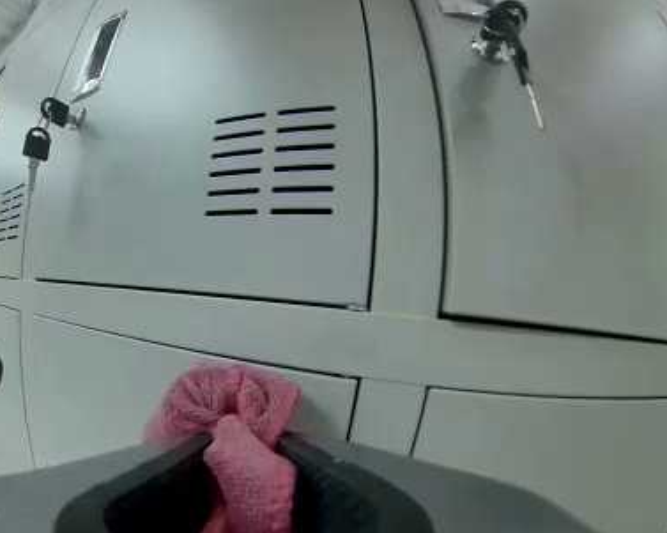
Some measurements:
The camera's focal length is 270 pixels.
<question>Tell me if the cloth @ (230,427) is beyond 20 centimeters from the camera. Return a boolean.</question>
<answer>False</answer>
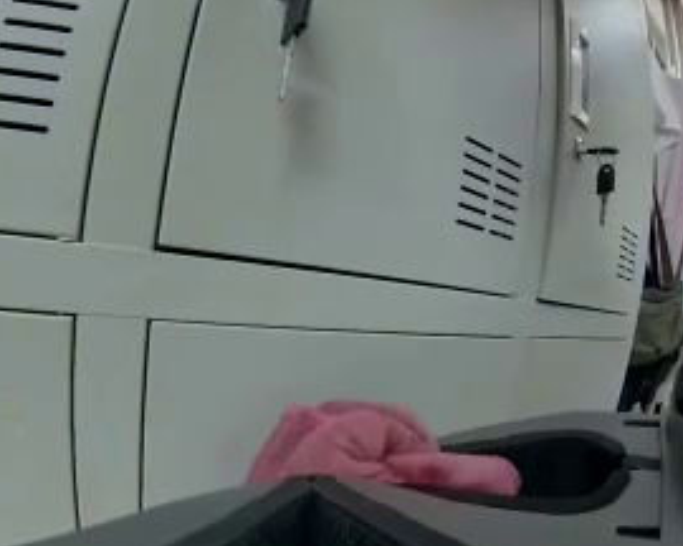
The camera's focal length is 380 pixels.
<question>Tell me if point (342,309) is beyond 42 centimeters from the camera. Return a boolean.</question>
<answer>False</answer>
